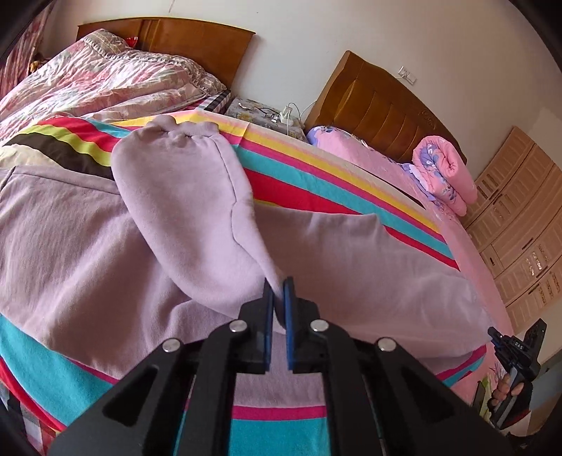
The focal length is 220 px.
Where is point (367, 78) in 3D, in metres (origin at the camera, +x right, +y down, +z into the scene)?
(0.604, -1.047, 1.132)

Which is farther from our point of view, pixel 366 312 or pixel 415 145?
pixel 415 145

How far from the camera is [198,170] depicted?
0.860 feet

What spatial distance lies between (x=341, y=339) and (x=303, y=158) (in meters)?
0.426

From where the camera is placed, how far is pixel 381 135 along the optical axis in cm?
140.6

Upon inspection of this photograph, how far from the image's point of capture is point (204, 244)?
0.188 metres

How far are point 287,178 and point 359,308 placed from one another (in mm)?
237

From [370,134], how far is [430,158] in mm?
517

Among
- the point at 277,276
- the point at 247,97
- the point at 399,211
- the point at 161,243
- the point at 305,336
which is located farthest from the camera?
the point at 247,97

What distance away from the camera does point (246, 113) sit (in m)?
1.093

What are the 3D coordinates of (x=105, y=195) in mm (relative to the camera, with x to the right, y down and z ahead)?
(-190, -39, 178)

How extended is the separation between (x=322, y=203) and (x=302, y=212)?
0.086 meters

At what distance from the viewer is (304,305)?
0.311 feet

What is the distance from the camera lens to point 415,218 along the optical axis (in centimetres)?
54.9

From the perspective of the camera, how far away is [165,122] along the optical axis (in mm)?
306

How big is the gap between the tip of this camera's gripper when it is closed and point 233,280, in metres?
0.047

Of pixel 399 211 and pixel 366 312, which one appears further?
pixel 399 211

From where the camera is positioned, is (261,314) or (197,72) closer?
(261,314)

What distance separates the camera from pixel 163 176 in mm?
233

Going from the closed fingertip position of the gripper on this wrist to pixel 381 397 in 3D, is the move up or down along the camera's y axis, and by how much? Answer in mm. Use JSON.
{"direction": "down", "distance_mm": 20}

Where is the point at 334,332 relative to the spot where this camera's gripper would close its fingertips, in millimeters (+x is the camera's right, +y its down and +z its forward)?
(21, 4, -57)

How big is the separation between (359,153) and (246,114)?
667 mm

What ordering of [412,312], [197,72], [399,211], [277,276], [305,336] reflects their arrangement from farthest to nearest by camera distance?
[197,72] → [399,211] → [412,312] → [277,276] → [305,336]

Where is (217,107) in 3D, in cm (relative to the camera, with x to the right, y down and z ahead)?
(-32.4, -64.4, 96.9)

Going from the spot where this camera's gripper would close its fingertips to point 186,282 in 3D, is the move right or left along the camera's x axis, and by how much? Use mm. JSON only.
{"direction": "left", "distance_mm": 74}

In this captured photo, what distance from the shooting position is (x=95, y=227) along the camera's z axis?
0.506ft

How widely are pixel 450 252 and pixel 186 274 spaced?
0.735m
